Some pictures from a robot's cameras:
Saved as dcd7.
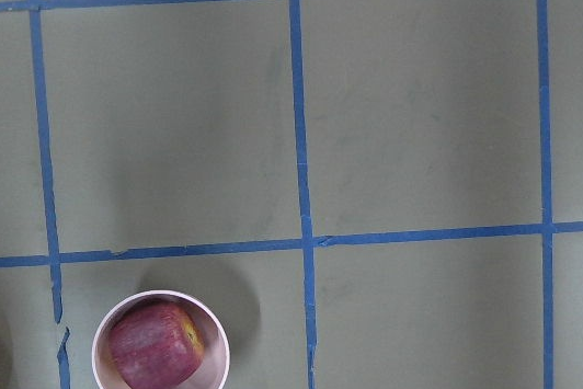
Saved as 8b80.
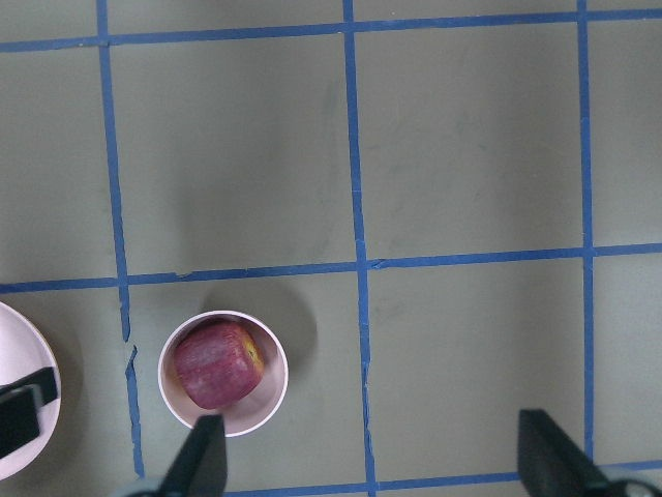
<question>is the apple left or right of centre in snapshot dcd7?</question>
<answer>left</answer>
